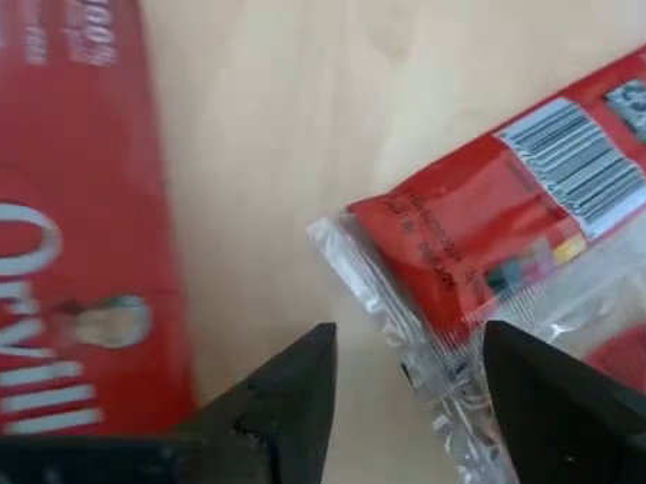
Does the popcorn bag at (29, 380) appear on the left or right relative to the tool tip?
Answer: left
